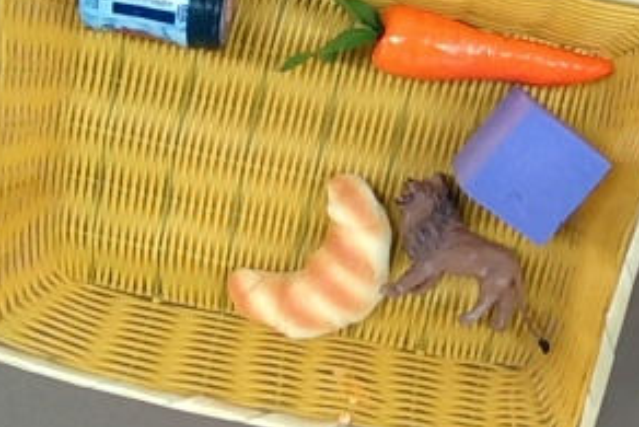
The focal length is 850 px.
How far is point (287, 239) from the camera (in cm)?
54.4
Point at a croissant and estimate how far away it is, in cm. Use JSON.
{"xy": [320, 268], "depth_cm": 52.4}
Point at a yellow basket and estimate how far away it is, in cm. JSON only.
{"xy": [40, 185], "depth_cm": 52.9}
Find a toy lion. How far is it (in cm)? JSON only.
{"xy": [462, 255], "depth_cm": 51.6}
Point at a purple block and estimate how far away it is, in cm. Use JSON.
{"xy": [532, 163], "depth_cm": 47.4}
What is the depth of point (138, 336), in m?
0.53
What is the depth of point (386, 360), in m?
0.55
